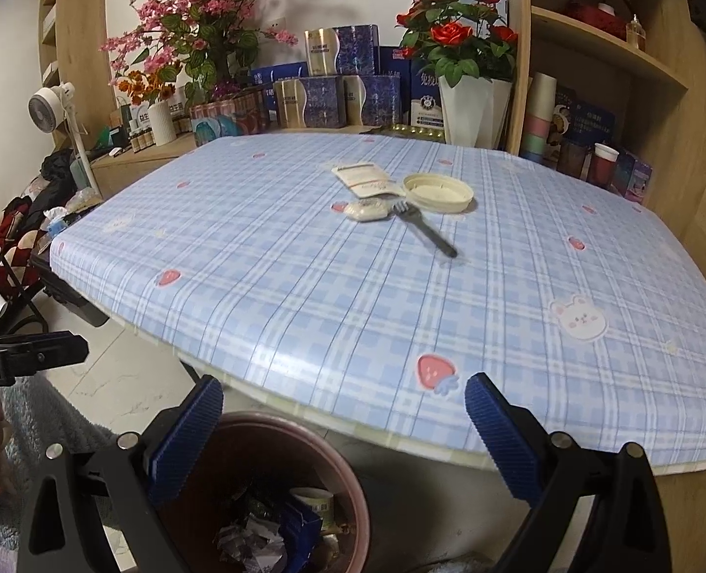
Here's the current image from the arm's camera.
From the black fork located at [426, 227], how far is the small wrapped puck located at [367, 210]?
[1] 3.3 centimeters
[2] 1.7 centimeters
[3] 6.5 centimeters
3
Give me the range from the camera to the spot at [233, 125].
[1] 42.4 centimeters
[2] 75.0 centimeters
2
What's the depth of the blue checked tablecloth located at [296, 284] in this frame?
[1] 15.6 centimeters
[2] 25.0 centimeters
2
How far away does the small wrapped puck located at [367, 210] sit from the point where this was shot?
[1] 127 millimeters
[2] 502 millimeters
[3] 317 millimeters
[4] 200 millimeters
3
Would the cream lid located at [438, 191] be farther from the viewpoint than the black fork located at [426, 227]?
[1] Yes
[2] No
1
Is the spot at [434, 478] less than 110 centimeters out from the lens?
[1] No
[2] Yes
2
